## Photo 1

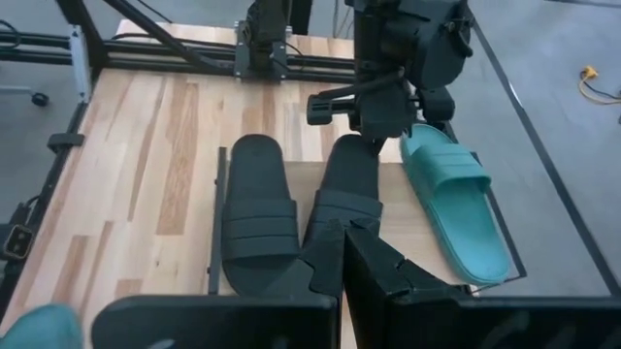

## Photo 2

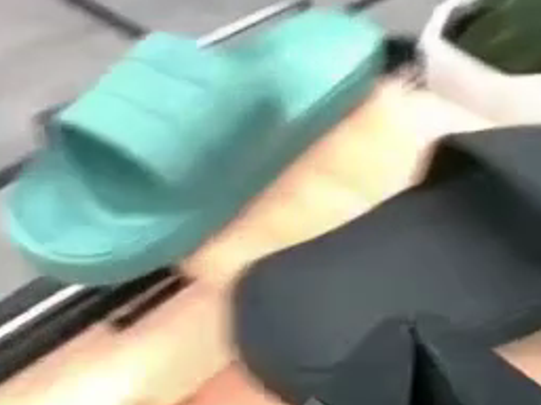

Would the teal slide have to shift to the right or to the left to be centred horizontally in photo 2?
right

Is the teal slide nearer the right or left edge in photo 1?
right

